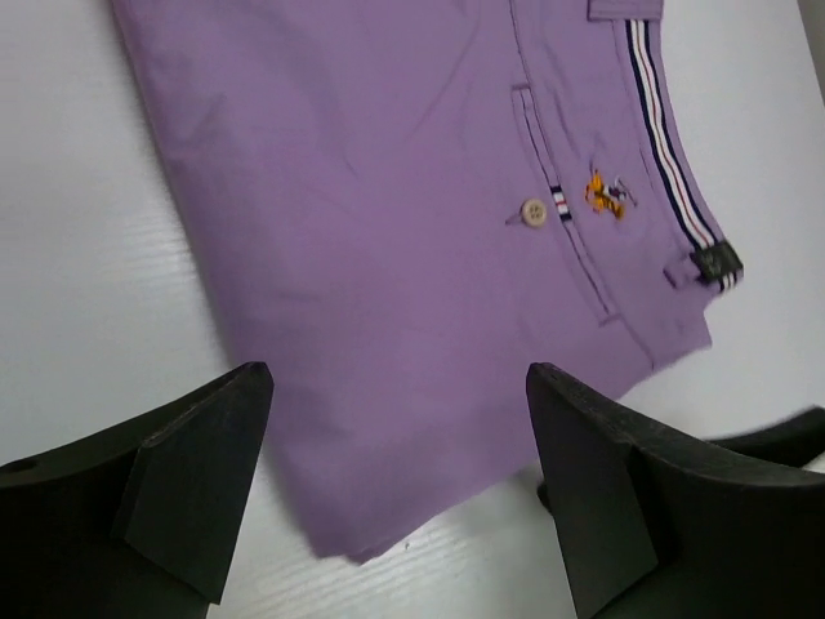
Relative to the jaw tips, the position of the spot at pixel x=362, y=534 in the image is lower.
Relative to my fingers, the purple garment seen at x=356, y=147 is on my left.
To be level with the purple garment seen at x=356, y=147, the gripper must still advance 120 mm.
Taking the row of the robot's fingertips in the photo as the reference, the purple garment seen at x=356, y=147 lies above it.
